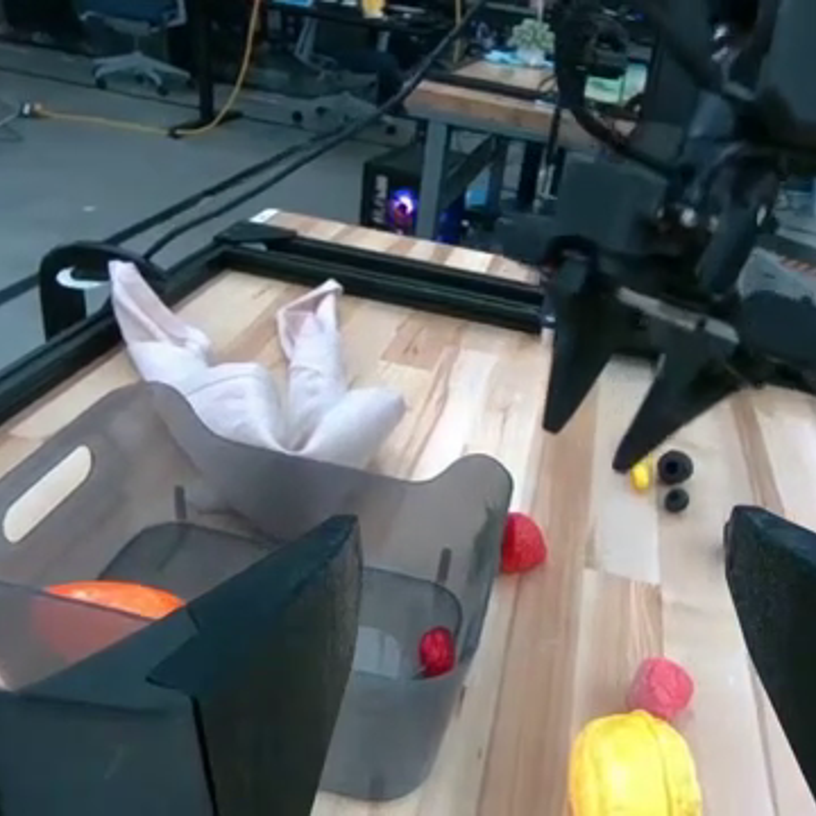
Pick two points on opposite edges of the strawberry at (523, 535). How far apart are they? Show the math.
True size ~ 3.2 cm
Edge pixels: (523, 513), (523, 572)
Size in pixels = 572 - 513 = 59 px
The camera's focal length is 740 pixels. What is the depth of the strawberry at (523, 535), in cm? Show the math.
Distance = focal length * true size / size in pixels = 740 * 3.2 / 59 = 40.1 cm
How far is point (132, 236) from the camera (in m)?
2.817
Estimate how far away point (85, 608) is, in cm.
24.1
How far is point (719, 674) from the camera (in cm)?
36.4
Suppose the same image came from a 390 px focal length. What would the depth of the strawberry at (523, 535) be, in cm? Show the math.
Distance = focal length * true size / size in pixels = 390 * 3.2 / 59 = 21.2 cm
